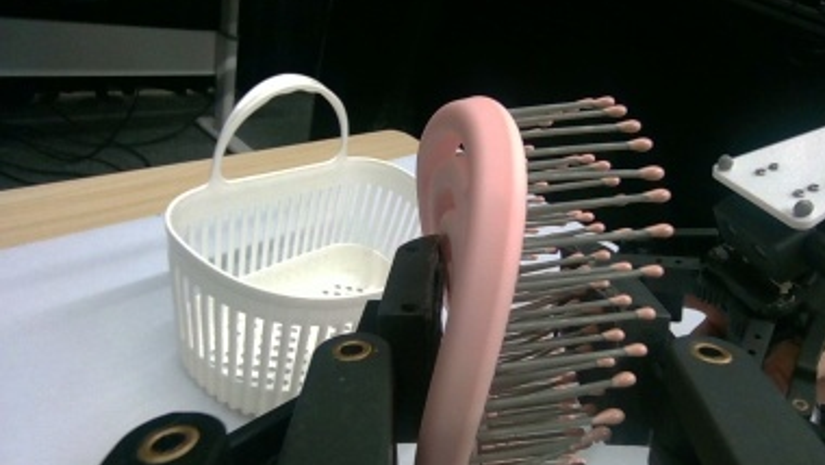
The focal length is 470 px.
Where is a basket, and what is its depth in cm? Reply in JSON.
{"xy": [285, 237], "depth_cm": 30.6}
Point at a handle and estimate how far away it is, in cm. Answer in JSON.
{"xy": [285, 83], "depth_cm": 24.4}
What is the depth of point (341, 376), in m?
0.06
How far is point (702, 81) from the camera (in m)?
1.14
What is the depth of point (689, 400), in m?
0.06
